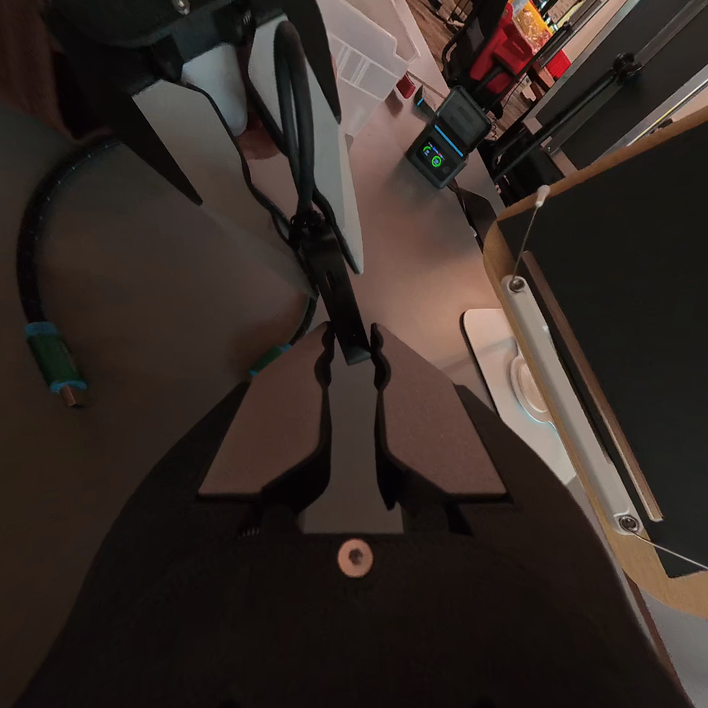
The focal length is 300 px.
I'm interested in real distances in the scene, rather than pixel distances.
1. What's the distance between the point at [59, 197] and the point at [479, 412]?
24.6 cm
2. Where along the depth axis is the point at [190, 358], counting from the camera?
17.8 cm
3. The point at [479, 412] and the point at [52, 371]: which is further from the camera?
the point at [52, 371]
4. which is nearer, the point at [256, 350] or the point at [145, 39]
the point at [145, 39]
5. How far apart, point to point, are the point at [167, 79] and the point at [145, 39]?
1.2 cm
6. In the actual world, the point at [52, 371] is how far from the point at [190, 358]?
5.9 cm
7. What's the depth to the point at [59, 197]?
17.1 cm
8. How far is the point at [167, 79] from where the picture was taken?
11.7 cm
